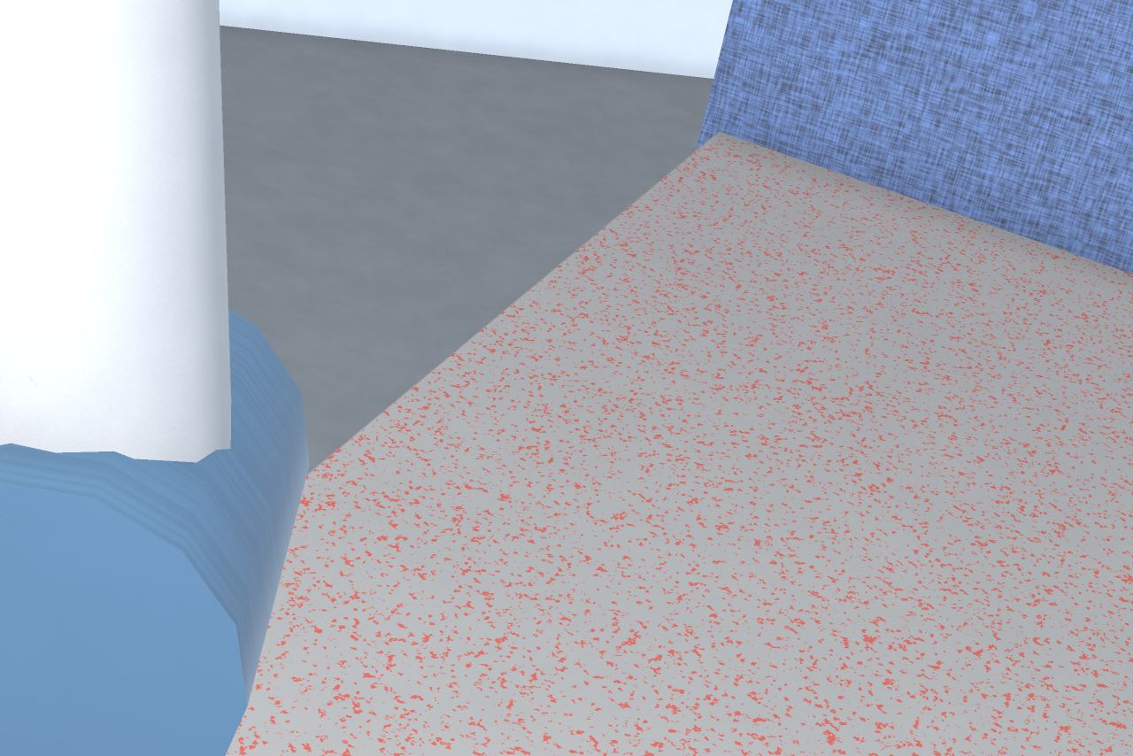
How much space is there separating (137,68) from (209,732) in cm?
15.6

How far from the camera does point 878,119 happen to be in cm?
129.4

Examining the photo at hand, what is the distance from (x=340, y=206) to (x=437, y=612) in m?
1.917

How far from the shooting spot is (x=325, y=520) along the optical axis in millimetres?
871

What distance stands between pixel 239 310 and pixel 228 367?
1.927 m

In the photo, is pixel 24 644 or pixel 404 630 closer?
pixel 24 644

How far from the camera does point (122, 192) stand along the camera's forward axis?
45.4 cm

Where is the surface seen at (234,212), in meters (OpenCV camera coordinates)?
(-0.413, -0.205, 2.631)

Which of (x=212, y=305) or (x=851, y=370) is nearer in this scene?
(x=212, y=305)

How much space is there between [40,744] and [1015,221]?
2.951 ft

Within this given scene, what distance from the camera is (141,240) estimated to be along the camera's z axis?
463 mm

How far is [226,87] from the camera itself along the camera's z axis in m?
2.974

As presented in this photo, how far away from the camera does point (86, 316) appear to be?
464 mm

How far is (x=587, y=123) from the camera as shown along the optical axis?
312.0 centimetres

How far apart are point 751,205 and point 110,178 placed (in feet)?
2.699

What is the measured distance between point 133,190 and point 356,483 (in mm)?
452

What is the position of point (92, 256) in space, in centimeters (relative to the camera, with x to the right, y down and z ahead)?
(-10.3, -2.6, 45.8)

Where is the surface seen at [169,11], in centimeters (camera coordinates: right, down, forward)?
(-8.3, -7.7, 44.5)

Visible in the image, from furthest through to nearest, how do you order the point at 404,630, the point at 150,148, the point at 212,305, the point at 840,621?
the point at 840,621, the point at 404,630, the point at 212,305, the point at 150,148

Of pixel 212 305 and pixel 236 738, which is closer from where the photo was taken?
pixel 212 305

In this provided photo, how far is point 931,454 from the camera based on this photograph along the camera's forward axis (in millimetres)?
1022

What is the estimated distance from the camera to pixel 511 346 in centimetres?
103.4

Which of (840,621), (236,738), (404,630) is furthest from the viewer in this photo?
(840,621)
